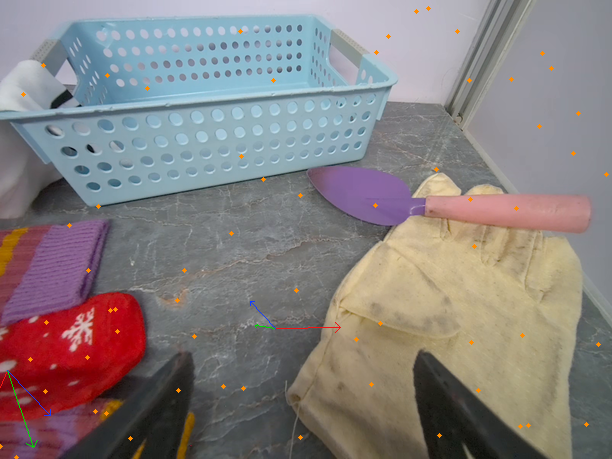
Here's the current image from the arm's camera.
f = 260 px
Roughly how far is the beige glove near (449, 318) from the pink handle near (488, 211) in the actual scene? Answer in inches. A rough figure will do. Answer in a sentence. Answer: The distance from the beige glove near (449, 318) to the pink handle near (488, 211) is 4 inches.
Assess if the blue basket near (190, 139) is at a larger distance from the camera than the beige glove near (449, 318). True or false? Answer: True.
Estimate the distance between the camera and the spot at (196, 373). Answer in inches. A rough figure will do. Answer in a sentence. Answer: The photo places the spot at (196, 373) at a depth of 6 inches.
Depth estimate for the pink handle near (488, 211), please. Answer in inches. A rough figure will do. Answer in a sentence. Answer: The camera is separated from the pink handle near (488, 211) by 8 inches.
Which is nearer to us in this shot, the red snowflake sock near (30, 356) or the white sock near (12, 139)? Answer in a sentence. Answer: Comparing the red snowflake sock near (30, 356) with the white sock near (12, 139), the nearer to the camera is the red snowflake sock.
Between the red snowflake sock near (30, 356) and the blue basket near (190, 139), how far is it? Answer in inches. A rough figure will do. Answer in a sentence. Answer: The blue basket near (190, 139) and the red snowflake sock near (30, 356) sit about 6 inches from each other.
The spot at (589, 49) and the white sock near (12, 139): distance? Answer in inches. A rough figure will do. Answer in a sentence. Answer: The distance of the spot at (589, 49) from the white sock near (12, 139) is about 20 inches.
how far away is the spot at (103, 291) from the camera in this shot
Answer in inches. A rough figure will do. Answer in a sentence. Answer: Seen from the camera, the spot at (103, 291) lies at a depth of 7 inches.
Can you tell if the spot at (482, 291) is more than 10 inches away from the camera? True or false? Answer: False.
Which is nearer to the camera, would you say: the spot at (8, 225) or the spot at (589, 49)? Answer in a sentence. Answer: Of the two, the spot at (8, 225) and the spot at (589, 49), the one nearest the camera is the spot at (8, 225).
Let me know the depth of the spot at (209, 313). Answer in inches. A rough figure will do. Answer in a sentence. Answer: From where the picture was taken, the spot at (209, 313) is about 7 inches away.
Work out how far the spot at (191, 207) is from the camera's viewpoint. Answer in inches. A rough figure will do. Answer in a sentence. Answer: The spot at (191, 207) sits 9 inches from the camera.
